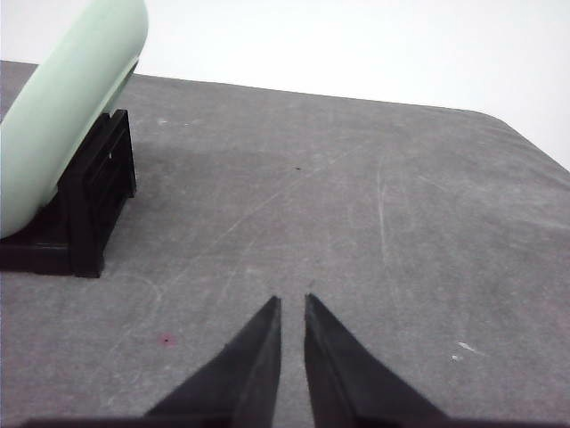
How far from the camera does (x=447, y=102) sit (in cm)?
71.3

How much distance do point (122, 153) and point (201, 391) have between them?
0.29m

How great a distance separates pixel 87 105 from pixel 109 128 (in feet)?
0.27

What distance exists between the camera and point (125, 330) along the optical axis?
0.25 m

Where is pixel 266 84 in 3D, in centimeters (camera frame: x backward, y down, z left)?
(-69.1, -22.0, 4.5)

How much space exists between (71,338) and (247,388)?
0.687 ft

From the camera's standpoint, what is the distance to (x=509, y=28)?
2.128ft

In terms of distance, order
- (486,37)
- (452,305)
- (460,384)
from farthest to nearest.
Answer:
(486,37) → (452,305) → (460,384)

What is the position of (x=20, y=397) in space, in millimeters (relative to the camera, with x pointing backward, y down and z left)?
(-206, 94, 139)

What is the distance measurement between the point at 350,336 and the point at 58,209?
24.1 centimetres

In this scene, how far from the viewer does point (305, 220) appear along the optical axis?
374 mm

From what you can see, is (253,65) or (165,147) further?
(253,65)

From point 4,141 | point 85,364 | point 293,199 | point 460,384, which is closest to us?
point 4,141

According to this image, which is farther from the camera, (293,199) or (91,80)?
(293,199)

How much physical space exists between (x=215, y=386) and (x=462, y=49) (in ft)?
2.38

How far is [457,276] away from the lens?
33.3 centimetres

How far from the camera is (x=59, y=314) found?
0.829 feet

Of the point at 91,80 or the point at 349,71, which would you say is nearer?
the point at 91,80

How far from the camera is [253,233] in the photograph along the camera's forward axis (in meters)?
0.35

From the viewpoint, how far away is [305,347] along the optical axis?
11.1 cm

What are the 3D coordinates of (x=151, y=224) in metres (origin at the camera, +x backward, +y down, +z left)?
(-0.341, 0.010, 0.119)

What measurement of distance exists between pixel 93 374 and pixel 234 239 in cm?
14.7

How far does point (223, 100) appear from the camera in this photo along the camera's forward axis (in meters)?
0.62
